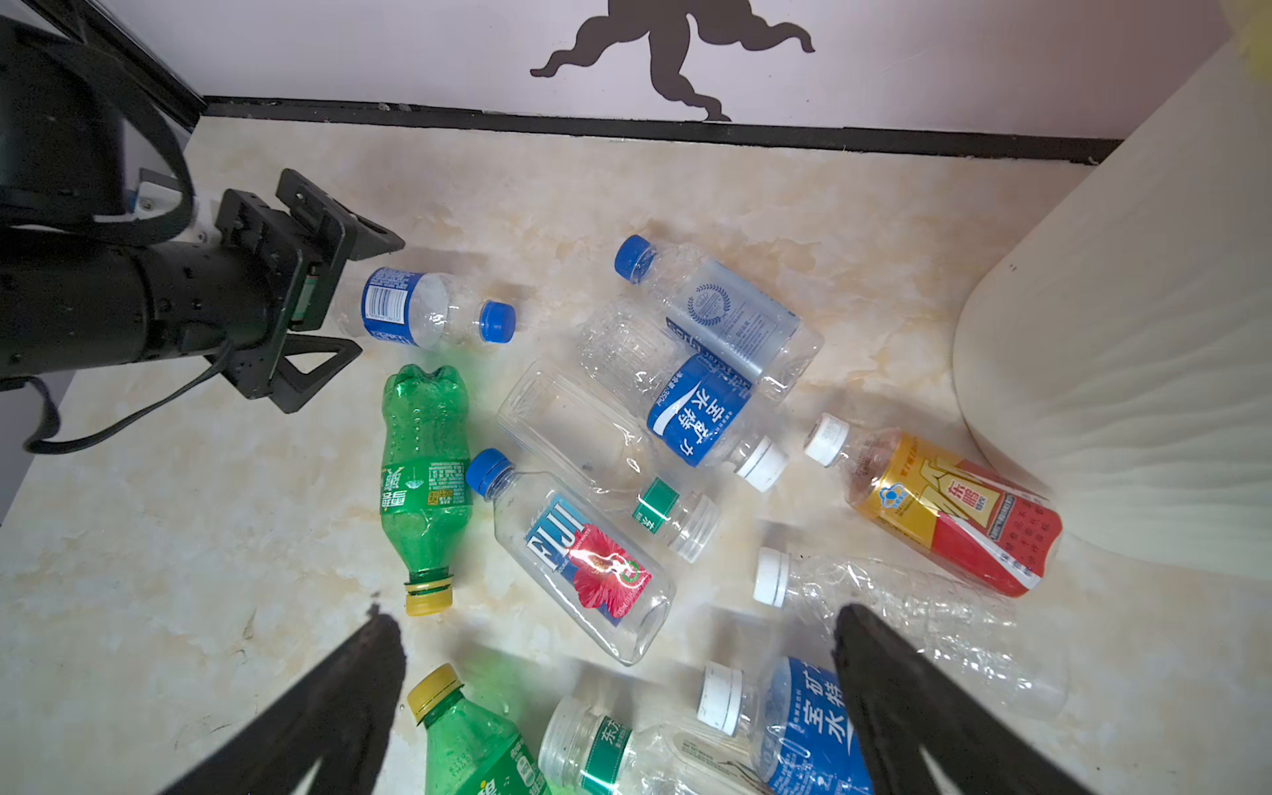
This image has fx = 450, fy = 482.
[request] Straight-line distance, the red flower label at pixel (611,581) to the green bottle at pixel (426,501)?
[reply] About 5.3 inches.
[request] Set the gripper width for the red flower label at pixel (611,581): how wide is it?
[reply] Somewhere near 2.0 inches.
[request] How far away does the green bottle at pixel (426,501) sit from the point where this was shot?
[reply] It's 11.9 inches away.
